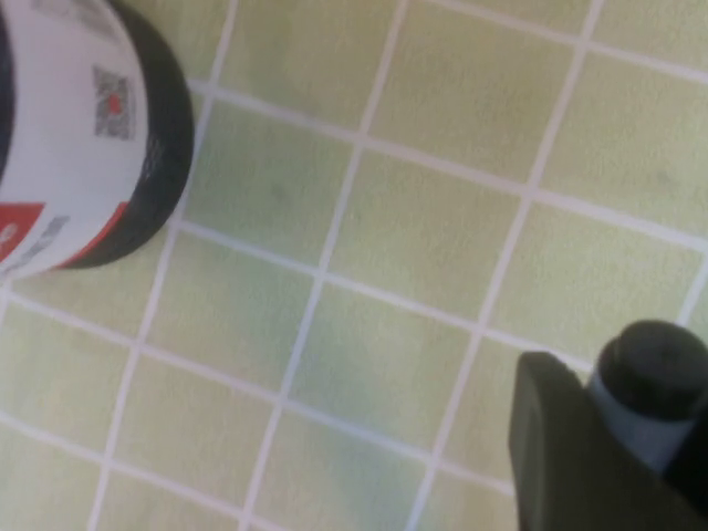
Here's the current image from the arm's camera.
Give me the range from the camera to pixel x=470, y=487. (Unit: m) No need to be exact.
about 0.20 m
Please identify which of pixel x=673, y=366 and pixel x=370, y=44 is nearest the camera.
pixel x=673, y=366
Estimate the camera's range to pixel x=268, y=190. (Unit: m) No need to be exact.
about 0.20 m
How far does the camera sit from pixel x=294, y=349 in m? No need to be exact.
about 0.20 m
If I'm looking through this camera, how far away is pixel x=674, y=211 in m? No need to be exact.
about 0.18 m
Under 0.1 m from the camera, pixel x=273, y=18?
no
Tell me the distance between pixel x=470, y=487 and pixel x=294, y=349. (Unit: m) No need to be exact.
about 0.07 m
